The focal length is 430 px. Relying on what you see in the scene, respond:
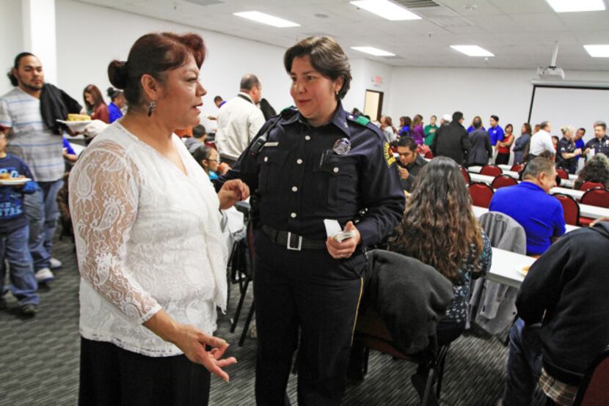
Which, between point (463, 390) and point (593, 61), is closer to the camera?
point (463, 390)

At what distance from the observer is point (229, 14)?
8266 millimetres

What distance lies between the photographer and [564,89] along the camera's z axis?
40.8 feet

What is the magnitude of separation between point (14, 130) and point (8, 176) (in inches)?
23.6

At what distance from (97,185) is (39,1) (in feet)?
22.3

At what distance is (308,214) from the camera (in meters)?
1.60

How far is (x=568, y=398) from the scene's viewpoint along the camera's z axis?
1677 mm

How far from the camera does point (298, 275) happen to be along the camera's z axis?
1.61 m

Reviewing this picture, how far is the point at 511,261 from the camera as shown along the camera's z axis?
2.49m

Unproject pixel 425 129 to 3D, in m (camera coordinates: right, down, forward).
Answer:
(3.78, -2.29, 13.25)

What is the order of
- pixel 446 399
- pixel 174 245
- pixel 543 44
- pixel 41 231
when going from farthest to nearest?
pixel 543 44, pixel 41 231, pixel 446 399, pixel 174 245

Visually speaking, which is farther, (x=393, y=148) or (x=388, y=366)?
(x=393, y=148)

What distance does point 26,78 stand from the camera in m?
3.13

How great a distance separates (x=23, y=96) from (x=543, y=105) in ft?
45.0

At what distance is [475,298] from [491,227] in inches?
20.9

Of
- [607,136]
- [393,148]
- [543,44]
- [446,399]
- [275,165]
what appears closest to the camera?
[275,165]

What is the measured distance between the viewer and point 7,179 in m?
2.69

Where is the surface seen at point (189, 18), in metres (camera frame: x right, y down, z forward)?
(-2.44, -3.93, 9.06)

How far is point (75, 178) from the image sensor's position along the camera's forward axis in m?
0.99

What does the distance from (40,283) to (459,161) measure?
7309mm

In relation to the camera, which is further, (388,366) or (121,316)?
(388,366)

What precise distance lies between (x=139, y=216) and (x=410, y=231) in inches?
55.0

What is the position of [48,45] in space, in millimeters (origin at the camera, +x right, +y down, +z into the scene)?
(-3761, -2308, 6246)
